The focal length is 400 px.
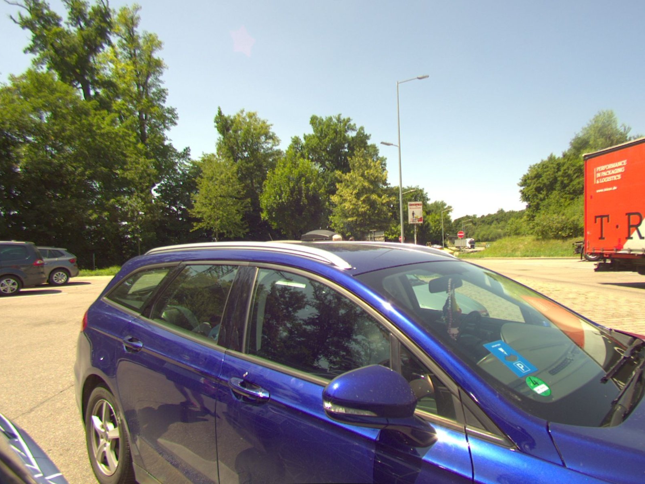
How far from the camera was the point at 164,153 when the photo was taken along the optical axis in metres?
37.4

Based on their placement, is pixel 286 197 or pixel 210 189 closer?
pixel 210 189

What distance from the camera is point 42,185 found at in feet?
87.2

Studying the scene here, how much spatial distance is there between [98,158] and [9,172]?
6123 millimetres

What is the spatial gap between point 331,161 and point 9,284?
202 feet

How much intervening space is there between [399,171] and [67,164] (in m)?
20.9

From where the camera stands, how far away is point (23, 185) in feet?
81.8

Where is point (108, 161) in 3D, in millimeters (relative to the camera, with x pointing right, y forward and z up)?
(-15103, 29200, 5581)

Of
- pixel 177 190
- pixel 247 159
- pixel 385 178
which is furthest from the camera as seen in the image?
pixel 247 159

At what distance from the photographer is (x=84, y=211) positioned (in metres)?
25.6

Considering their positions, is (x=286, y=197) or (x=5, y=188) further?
(x=286, y=197)

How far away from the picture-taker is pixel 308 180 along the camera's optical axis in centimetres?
3570

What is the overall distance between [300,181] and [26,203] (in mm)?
19482

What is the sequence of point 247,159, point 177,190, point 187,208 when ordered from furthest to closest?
point 247,159 > point 177,190 > point 187,208

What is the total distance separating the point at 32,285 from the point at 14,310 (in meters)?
4.13

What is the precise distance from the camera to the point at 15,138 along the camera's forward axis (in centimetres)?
2507

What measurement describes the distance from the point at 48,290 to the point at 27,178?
1246 centimetres

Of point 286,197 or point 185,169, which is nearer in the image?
point 286,197

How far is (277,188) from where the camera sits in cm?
3508

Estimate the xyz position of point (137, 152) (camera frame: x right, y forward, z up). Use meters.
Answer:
(-14.38, 31.98, 6.78)

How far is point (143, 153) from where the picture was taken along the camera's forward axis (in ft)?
107

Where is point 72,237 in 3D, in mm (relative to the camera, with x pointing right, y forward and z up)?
(-17270, 28719, 324)

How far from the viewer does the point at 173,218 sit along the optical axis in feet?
133
